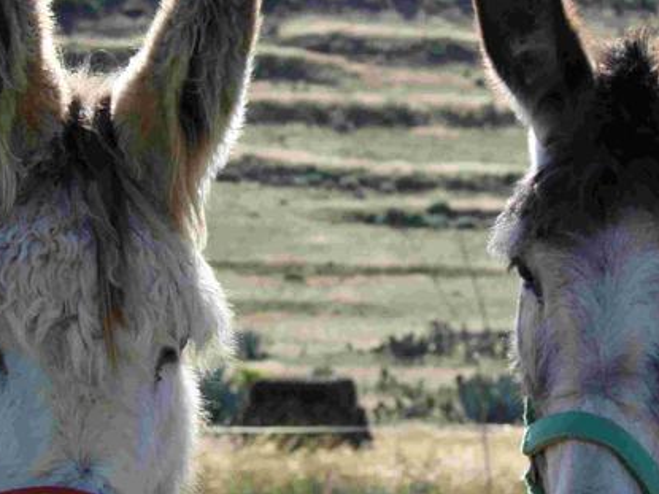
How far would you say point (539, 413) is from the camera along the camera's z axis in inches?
150

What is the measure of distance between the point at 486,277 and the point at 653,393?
4182 cm

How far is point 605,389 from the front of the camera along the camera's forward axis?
357 centimetres

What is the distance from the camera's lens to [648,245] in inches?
145

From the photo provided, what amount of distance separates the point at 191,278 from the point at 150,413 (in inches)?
12.1

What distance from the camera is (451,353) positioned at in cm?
3122

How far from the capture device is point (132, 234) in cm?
341

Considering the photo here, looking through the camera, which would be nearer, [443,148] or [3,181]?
[3,181]

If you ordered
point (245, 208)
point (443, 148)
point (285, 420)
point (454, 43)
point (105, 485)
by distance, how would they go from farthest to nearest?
point (454, 43) → point (443, 148) → point (245, 208) → point (285, 420) → point (105, 485)

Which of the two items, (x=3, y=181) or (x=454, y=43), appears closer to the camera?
(x=3, y=181)

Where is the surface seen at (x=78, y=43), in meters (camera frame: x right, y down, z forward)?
(-8.89, -7.22, 60.86)

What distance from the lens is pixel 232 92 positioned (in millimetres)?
3661

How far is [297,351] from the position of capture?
3232 cm

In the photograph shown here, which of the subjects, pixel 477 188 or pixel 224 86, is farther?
pixel 477 188

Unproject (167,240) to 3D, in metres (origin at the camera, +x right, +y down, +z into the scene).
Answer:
(-0.33, -0.01, 3.49)

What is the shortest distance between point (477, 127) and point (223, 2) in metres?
63.9

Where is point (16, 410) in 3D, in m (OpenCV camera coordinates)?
(-0.59, 0.31, 3.25)

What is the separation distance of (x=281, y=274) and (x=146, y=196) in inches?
1557

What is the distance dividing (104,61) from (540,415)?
4.95 ft

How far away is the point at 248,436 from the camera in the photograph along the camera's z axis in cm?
1671

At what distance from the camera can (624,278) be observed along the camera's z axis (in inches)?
144

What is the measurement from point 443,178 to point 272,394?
39511 mm

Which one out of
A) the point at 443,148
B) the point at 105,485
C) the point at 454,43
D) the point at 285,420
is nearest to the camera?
the point at 105,485
